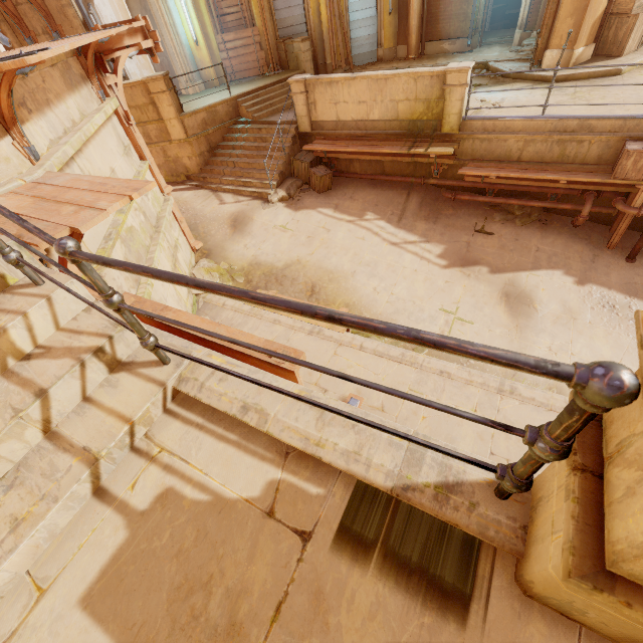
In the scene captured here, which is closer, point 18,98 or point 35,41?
point 18,98

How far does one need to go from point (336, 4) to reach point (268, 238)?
10.3 metres

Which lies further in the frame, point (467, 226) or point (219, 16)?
point (219, 16)

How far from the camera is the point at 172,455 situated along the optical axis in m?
1.92

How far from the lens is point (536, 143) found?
828 cm

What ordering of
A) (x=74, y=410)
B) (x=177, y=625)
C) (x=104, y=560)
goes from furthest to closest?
(x=74, y=410)
(x=104, y=560)
(x=177, y=625)

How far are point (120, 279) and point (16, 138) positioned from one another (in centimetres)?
206

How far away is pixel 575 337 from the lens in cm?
742

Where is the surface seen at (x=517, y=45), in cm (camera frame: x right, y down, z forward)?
(760, -1068, 1245)

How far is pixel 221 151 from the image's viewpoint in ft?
39.8

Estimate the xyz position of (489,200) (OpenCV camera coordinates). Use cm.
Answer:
(492, -354, 939)

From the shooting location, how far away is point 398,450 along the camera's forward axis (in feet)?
5.32

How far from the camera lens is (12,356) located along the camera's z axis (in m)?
2.12

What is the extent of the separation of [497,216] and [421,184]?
98.1 inches

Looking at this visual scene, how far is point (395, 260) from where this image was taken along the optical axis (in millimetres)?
9133

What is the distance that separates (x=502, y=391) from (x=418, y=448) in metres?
4.66

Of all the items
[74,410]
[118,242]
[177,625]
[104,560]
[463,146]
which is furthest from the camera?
[463,146]

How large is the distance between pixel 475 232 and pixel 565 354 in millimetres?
4178

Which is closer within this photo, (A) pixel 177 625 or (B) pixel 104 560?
(A) pixel 177 625

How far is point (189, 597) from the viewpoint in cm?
145

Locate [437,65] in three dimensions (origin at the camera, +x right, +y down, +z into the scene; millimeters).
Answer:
(4458, -9823, 12352)

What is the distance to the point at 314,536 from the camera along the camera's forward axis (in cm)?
154

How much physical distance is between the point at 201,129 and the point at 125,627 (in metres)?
13.6
